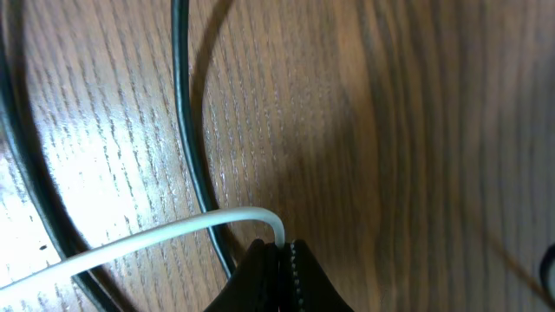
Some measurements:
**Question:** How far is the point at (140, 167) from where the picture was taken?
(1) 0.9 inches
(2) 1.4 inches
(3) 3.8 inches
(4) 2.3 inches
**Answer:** 3

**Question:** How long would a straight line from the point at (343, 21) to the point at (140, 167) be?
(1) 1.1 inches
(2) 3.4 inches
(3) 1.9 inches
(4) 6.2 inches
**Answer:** 2

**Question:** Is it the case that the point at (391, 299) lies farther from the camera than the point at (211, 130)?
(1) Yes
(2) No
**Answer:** 1

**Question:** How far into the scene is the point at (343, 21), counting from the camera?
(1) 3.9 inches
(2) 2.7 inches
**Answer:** 1

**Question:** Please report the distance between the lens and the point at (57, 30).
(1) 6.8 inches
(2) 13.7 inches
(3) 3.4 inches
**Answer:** 3

